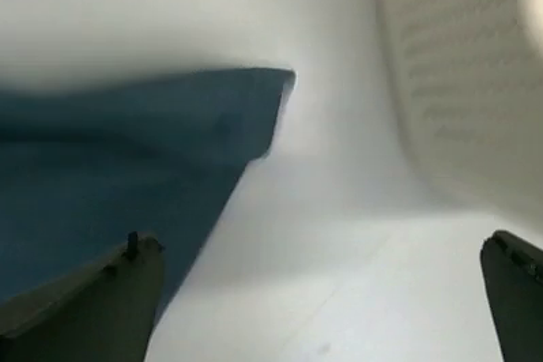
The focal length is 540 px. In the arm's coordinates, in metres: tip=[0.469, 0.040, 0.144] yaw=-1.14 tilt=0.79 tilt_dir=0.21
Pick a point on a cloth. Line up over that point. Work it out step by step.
Cloth: pixel (14, 188)
Where the gripper would land: (264, 179)
Gap right in the picture ≈ -0.127 m
Gap up in the picture ≈ 0.001 m
Picture right, in the arm's axes = (cos(yaw), sin(yaw)) = (cos(-1.14), sin(-1.14)) = (0.418, -0.909)
Picture up, in the arm's axes = (-sin(yaw), cos(yaw)) = (0.909, 0.418)
Move = gap right * picture right + gap up * picture up = -0.127 * (0.418, -0.909) + 0.001 * (0.909, 0.418) = (-0.052, 0.116) m
New position = tip + move = (0.469, 0.040) + (-0.052, 0.116) = (0.417, 0.156) m
Length of the move = sqrt((-0.052)^2 + 0.116^2) = 0.127 m
Lined up before moving (within 0.02 m)? 0.127 >= 0.02, so no
